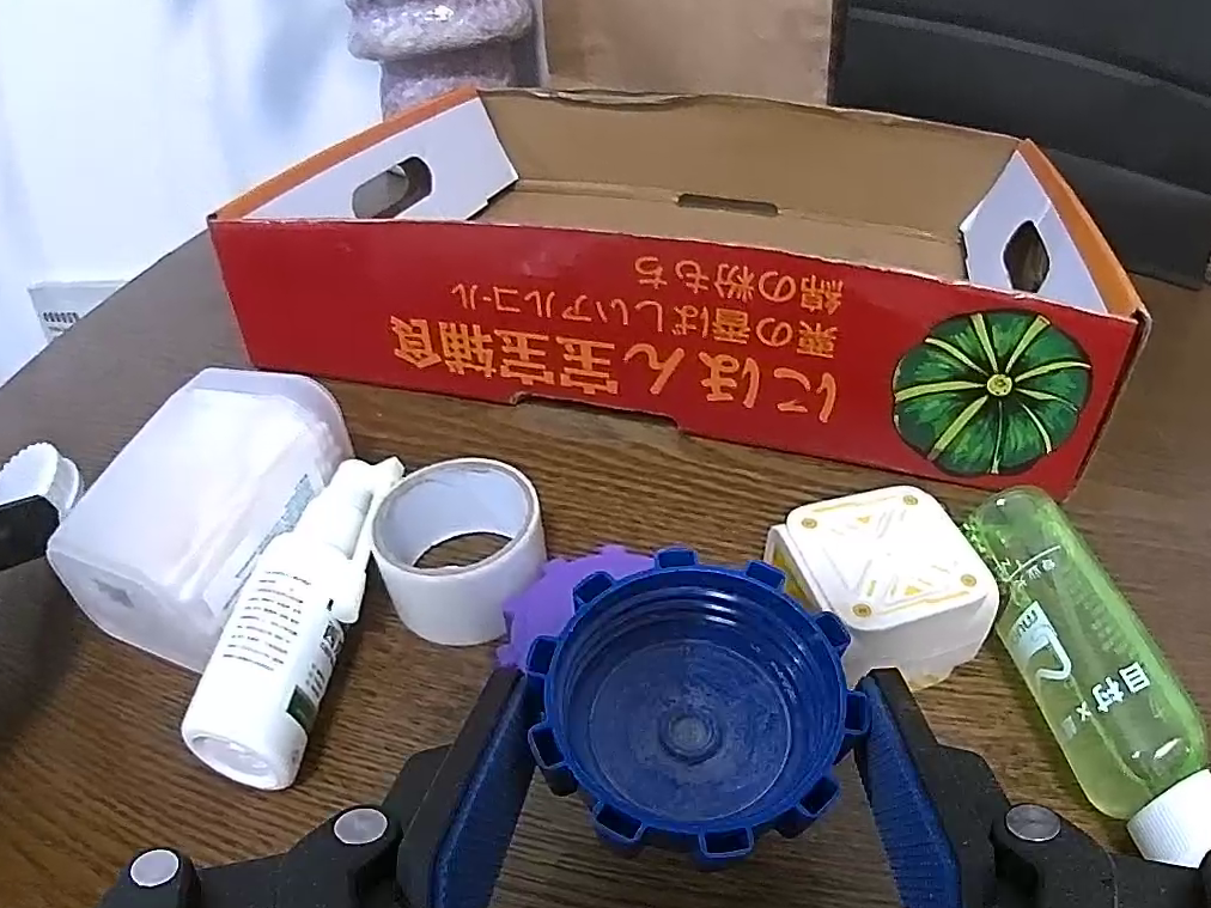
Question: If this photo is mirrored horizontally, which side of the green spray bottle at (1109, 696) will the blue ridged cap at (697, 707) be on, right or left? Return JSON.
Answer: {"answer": "right"}

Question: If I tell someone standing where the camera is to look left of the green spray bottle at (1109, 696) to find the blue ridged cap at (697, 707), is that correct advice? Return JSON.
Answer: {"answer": "yes"}

